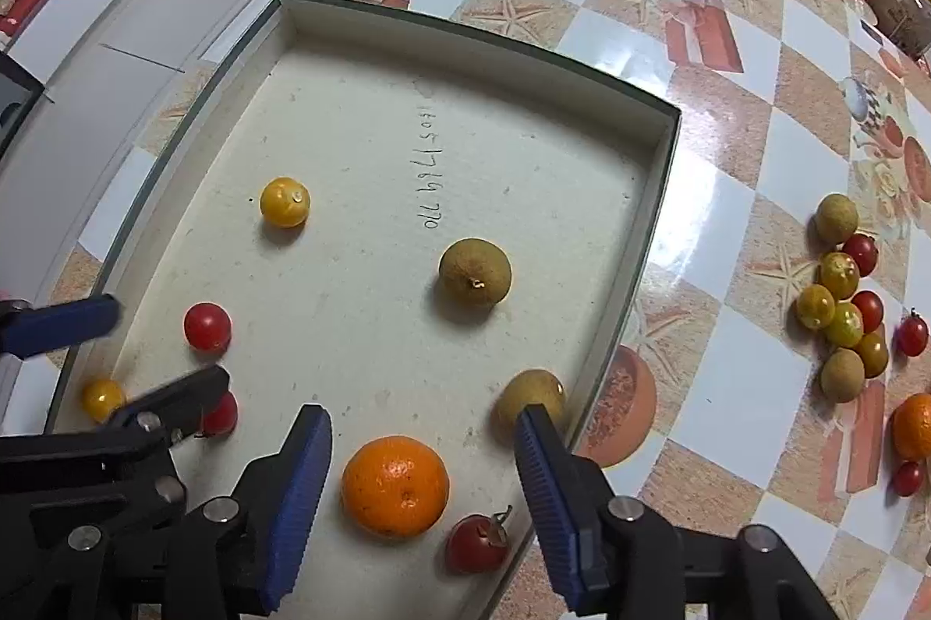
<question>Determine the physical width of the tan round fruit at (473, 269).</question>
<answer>0.027 m</answer>
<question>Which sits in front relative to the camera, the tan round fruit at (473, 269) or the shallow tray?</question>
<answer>the tan round fruit</answer>
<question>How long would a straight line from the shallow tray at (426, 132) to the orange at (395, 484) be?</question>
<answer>0.156 m</answer>
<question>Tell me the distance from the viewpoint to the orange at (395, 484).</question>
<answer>0.158 m</answer>
